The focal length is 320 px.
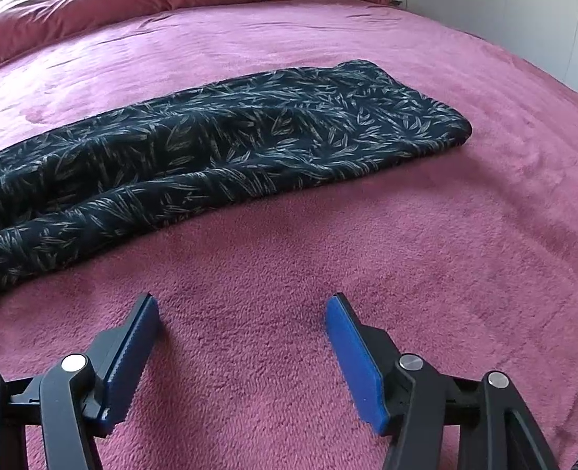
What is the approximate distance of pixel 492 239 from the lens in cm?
14.8

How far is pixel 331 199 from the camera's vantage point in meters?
0.158

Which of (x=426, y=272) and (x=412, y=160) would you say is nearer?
(x=426, y=272)

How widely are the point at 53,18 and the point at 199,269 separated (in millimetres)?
889

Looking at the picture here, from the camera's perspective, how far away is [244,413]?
0.296 ft

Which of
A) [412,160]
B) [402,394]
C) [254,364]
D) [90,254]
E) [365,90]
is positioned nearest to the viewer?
[402,394]

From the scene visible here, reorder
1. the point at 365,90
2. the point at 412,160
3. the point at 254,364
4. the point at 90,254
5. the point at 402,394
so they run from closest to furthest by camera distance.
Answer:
the point at 402,394
the point at 254,364
the point at 90,254
the point at 412,160
the point at 365,90

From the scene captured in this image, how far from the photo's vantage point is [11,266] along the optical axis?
0.329 feet

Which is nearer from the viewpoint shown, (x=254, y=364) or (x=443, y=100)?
(x=254, y=364)

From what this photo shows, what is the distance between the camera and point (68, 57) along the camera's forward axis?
0.383m

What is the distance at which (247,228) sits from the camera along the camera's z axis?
14.2cm

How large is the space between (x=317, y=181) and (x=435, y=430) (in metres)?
0.126

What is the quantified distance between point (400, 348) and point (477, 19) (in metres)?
1.999

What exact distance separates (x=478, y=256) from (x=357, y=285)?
0.224 ft

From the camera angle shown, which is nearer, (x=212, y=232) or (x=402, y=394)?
(x=402, y=394)

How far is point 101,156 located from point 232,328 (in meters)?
0.108

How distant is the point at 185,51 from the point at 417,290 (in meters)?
0.366

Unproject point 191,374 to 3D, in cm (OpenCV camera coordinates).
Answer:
(-3.1, 4.7, 9.7)

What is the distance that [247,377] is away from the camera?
98 millimetres

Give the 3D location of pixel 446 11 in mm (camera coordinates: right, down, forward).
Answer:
(1020, -1309, 1452)

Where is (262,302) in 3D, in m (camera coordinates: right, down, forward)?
(-0.009, 0.025, 0.118)

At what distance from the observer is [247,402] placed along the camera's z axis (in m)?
0.093

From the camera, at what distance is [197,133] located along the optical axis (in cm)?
16.0
